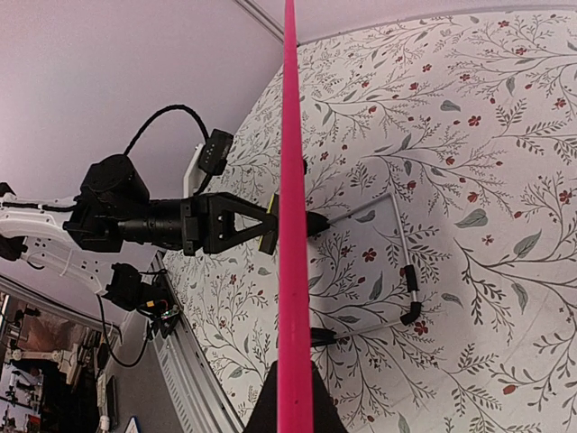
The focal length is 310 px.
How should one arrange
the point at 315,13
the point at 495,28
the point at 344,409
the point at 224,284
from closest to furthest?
the point at 344,409, the point at 495,28, the point at 224,284, the point at 315,13

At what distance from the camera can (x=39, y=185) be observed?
58.9 centimetres

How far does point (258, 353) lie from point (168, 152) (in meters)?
0.581

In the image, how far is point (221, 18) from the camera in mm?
720

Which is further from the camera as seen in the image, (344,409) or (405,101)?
(405,101)

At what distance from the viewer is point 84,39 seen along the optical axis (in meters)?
0.549

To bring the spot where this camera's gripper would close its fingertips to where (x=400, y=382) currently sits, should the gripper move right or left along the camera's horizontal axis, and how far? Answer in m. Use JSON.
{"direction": "right", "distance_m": 0.100}

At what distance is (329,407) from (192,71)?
2.734 feet

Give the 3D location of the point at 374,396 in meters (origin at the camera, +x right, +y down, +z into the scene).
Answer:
(0.081, 0.173, 0.251)

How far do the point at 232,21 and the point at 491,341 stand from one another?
90.5cm

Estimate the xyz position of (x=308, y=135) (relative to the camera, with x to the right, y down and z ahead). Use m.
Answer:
(0.033, -0.140, 0.531)

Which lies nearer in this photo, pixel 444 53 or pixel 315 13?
pixel 444 53

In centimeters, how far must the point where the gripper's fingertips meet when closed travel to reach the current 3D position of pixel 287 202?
5.6

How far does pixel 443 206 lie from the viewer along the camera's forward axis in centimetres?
29.2

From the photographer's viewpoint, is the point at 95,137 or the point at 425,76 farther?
the point at 95,137

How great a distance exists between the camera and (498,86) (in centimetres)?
29.0

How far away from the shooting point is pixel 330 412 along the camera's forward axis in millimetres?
63

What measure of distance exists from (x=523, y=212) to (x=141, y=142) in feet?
2.588

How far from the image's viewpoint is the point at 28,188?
0.574 meters

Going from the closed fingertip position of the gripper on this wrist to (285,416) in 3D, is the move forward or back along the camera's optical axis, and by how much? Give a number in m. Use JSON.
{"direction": "back", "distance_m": 0.036}

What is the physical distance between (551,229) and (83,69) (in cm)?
89.9

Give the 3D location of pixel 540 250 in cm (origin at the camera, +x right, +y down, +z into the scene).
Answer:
(21.3, 3.0, 20.1)

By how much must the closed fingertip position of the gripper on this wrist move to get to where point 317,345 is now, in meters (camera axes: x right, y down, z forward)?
(0.029, 0.091, 0.223)

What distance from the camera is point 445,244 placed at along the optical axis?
0.272 m

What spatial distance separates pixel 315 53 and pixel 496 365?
28.42 inches

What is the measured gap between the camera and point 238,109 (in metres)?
0.828

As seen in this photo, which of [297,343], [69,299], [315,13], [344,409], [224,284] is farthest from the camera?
[69,299]
